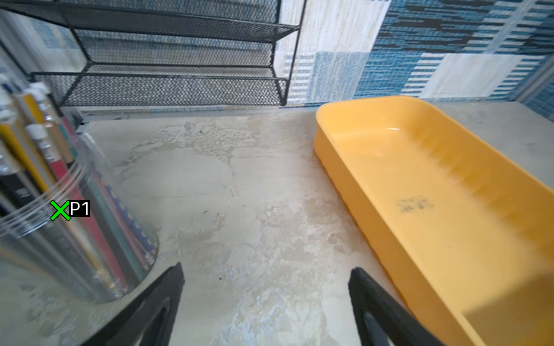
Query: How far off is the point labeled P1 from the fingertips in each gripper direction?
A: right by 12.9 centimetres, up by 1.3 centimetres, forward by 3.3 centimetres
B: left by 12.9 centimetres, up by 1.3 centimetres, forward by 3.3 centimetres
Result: B: left by 12.9 centimetres, up by 1.3 centimetres, forward by 3.3 centimetres
